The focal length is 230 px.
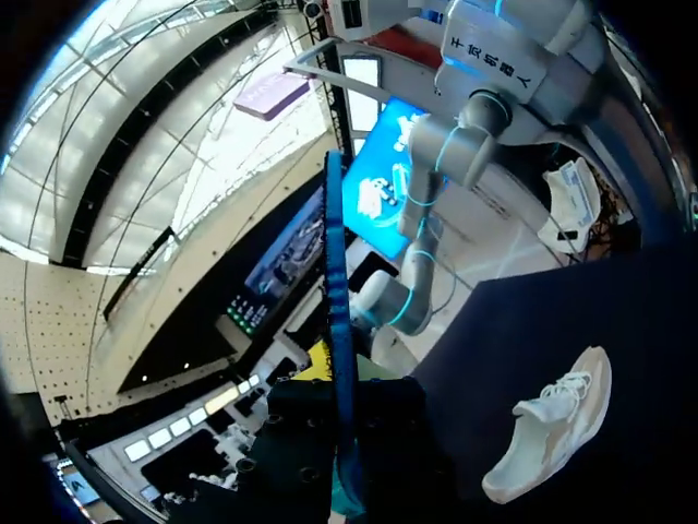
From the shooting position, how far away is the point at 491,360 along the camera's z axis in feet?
1.773

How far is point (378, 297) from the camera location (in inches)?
19.95

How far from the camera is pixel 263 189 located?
18.806 feet

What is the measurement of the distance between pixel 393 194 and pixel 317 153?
5.318 m

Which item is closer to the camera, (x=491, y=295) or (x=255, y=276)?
(x=491, y=295)

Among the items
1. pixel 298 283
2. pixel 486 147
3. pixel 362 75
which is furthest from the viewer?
pixel 298 283

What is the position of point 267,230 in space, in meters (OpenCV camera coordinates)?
(-2.385, -1.117, 6.659)

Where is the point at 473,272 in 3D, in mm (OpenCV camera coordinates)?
(2201, 79, 3564)

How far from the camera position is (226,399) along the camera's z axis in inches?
237.72

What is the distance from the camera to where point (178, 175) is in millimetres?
4089

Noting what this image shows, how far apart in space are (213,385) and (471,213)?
29.322 ft

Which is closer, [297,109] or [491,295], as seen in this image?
[491,295]

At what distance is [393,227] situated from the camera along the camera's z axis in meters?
1.613

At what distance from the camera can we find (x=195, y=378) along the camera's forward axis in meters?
5.755

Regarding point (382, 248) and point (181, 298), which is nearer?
point (382, 248)

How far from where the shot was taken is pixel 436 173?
1.632 ft

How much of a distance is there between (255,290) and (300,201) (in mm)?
3149

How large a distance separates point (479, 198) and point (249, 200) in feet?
18.029

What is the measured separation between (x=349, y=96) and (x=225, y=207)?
423.9 centimetres

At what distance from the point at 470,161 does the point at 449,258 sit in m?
5.475

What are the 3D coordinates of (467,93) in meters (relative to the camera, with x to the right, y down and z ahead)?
(0.341, -0.493, 0.444)

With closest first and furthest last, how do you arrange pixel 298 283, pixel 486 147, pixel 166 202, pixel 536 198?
pixel 486 147 → pixel 536 198 → pixel 166 202 → pixel 298 283

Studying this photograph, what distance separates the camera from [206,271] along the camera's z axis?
18.255 ft
